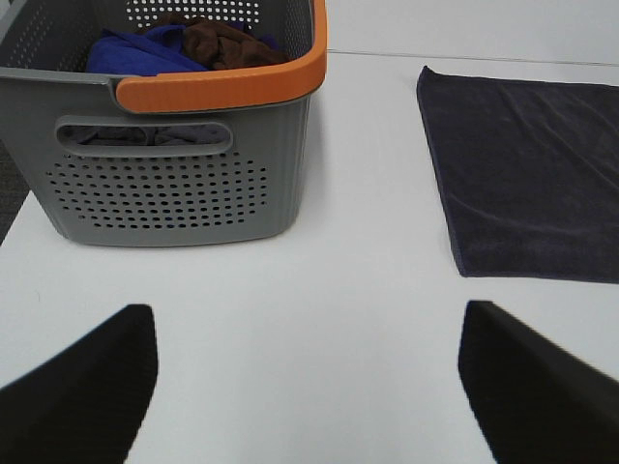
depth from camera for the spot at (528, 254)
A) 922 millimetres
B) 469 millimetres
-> B
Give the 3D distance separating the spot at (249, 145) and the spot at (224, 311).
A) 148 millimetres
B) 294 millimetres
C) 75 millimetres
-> A
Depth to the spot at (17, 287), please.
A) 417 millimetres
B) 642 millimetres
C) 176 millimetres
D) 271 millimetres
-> A
